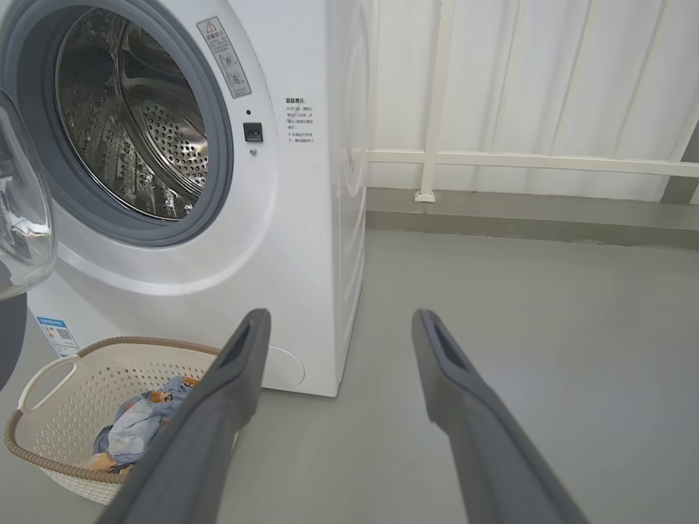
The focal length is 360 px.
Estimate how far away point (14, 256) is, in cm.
31.4
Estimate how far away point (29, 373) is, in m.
0.68
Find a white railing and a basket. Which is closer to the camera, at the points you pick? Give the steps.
White railing: at (555, 164), depth ≈ 109.2 cm
Basket: at (75, 407), depth ≈ 54.1 cm
Depths: 54.1 < 109.2
Answer: basket
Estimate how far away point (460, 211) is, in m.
1.16
